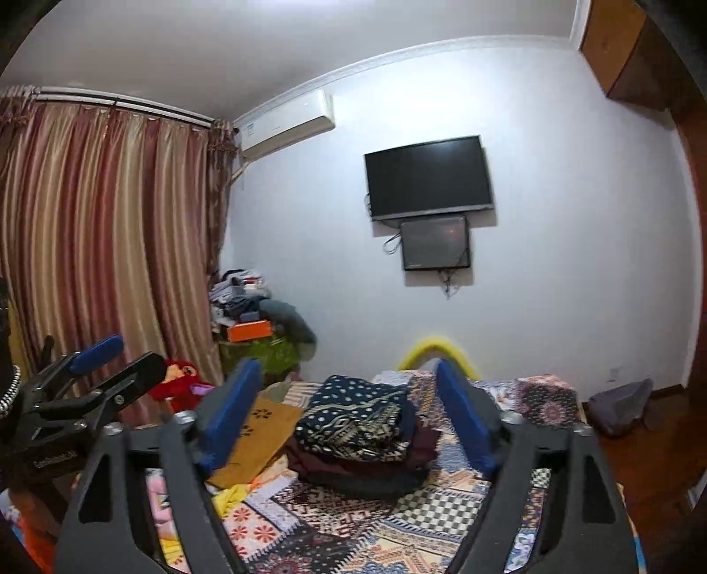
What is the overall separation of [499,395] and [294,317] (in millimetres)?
1356

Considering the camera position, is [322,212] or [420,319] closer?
[420,319]

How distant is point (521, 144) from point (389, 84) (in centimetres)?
93.1

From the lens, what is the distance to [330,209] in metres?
1.74

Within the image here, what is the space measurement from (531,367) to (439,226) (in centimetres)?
97.9

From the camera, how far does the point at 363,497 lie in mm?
431

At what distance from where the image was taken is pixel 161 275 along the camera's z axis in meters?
1.52

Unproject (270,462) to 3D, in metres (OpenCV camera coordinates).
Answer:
(-0.230, 0.519, 0.693)

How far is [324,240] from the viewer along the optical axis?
5.859ft

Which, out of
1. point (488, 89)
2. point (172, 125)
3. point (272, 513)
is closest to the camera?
point (272, 513)

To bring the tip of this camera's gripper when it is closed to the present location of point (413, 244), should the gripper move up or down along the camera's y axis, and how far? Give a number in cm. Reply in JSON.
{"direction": "up", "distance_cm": 29.8}

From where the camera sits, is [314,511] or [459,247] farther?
[459,247]

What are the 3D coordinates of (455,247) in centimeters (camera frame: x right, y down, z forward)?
(57.8, -23.5, 135.1)

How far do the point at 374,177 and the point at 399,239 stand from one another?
39.9 cm

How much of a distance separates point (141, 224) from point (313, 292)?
4.282ft

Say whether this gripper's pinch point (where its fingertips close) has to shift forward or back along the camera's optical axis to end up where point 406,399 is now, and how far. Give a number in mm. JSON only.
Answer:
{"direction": "forward", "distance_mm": 346}

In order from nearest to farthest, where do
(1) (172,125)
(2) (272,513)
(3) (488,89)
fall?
(2) (272,513), (3) (488,89), (1) (172,125)

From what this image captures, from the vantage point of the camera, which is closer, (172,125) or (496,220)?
(496,220)

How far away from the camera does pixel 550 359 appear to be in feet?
4.00

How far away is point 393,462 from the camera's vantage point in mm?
376

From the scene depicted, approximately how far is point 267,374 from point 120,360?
38.79 inches

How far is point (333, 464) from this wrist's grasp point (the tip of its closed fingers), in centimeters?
36.8

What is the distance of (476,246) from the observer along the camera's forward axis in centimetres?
136.1

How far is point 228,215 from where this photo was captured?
2.19 m

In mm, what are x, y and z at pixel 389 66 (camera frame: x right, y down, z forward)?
(297, -1550, 1381)

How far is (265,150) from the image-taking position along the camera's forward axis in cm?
190.7

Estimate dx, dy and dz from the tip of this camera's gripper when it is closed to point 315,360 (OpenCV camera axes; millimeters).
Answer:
(-220, 462, 1814)
